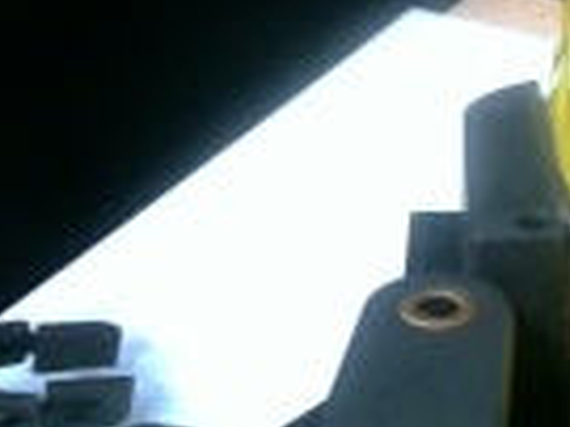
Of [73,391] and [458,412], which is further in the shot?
[73,391]

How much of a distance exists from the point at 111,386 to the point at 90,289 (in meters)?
0.137

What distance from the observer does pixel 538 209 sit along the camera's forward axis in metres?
0.083

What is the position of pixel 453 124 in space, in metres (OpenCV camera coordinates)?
(0.103, -0.054, 0.548)

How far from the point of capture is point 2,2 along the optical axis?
109.9cm

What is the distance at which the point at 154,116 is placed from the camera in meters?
1.241

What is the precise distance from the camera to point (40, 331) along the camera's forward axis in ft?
1.563

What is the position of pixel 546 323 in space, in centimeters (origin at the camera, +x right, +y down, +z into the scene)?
(2.3, 1.0, 8.0)

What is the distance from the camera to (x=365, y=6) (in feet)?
4.589

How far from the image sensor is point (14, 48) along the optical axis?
1122mm

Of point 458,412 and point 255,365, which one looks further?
point 255,365

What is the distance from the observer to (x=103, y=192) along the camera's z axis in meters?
1.227

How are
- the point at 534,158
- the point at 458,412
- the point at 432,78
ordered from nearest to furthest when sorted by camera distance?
the point at 458,412 → the point at 534,158 → the point at 432,78

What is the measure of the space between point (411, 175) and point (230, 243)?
0.113 meters

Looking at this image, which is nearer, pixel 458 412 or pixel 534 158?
pixel 458 412

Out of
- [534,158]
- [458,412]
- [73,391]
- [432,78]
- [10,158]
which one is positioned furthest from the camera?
[10,158]

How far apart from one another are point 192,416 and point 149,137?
821 mm

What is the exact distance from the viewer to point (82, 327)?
1.576 ft

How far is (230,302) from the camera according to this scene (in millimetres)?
511

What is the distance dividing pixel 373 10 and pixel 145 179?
0.443m

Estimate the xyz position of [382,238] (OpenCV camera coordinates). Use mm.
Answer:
(53, 13, 494)

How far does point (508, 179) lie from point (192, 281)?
0.456 m
